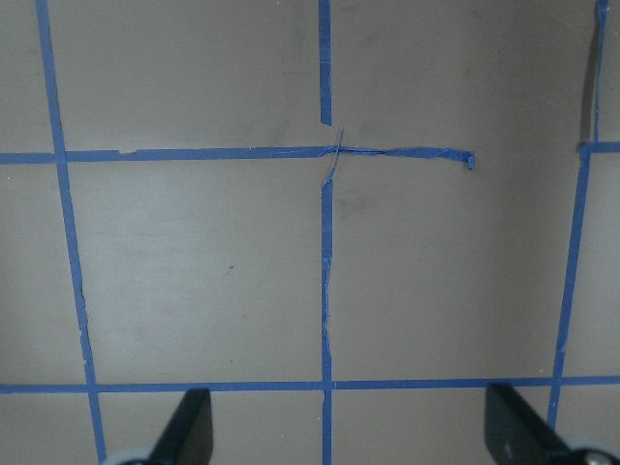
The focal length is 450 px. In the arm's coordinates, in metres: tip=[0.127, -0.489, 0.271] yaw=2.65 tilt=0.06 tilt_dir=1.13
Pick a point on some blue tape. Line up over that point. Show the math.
Blue tape: pixel (584, 170)
Going straight down, the gripper lands at: (325, 246)
Error right in the picture ~ 0.240 m
Error up in the picture ~ 0.067 m
Picture right, in the arm's axes = (cos(yaw), sin(yaw)) = (cos(2.65), sin(2.65)) = (-0.882, 0.472)
Picture up, in the arm's axes = (-sin(yaw), cos(yaw)) = (-0.472, -0.882)
Move = error right * picture right + error up * picture up = 0.240 * (-0.882, 0.472) + 0.067 * (-0.472, -0.882) = (-0.243, 0.054) m
Goal = tip + move = (0.127, -0.489) + (-0.243, 0.054) = (-0.116, -0.435) m
Distance to move = sqrt((-0.243)**2 + 0.054**2) = 0.249 m
Already lined up (within 0.02 m)? 0.249 >= 0.02, so no
